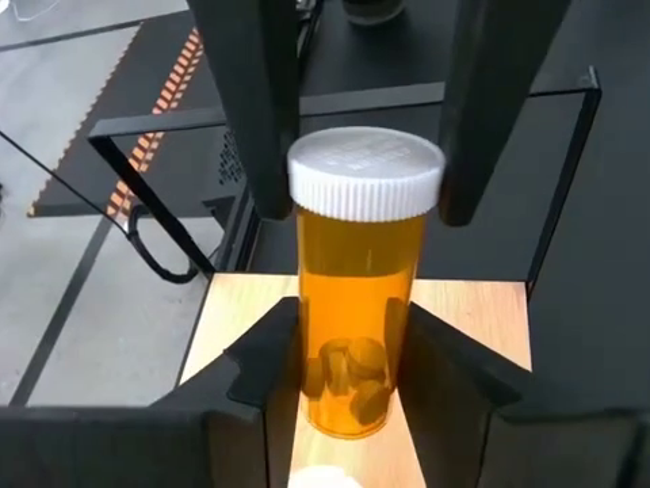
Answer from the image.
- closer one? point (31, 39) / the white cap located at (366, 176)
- The white cap located at (366, 176).
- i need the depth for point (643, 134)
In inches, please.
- ~13.2 in.
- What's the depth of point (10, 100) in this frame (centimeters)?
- ~256.7 cm.
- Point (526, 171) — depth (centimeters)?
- ~34.2 cm.
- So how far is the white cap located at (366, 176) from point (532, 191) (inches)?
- ~12.1 in.
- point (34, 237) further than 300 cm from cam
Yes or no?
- No.
